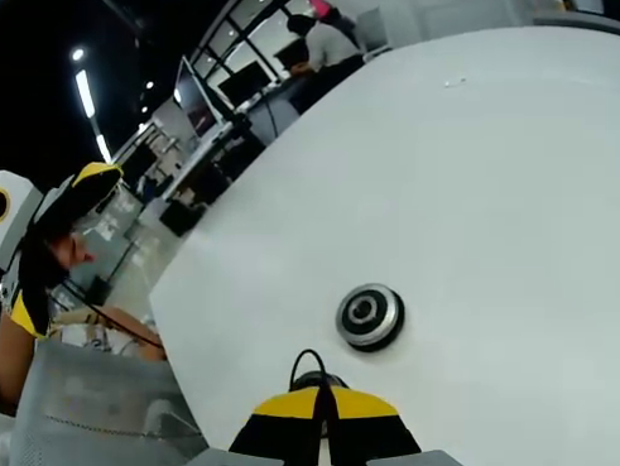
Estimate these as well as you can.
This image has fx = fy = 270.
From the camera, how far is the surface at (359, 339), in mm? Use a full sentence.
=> The z-distance from the camera to the surface at (359, 339) is 145 millimetres.
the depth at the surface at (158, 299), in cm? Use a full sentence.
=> The z-distance from the camera to the surface at (158, 299) is 45.1 centimetres.
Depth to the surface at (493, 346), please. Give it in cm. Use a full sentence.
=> From where the picture was taken, the surface at (493, 346) is about 10.9 centimetres away.
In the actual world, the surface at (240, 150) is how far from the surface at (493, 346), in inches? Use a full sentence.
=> The segment joining the surface at (240, 150) and the surface at (493, 346) has a length of 115.1 inches.
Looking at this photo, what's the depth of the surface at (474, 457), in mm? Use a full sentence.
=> The surface at (474, 457) lies at roughly 74 millimetres from the camera.
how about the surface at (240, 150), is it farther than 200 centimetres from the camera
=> yep
